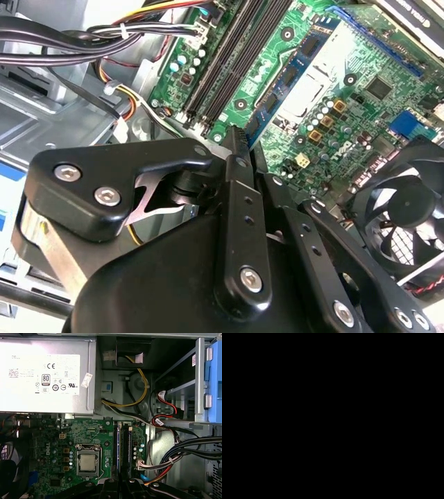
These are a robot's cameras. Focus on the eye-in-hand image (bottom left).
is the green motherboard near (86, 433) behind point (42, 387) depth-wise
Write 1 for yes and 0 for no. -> 1
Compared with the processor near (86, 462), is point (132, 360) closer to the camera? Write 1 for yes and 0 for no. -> 1
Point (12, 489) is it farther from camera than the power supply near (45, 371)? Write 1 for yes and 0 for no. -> 1
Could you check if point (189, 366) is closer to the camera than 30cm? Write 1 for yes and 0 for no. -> 1
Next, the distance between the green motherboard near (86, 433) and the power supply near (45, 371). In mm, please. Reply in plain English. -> The 3D distance between the green motherboard near (86, 433) and the power supply near (45, 371) comes to 165mm.
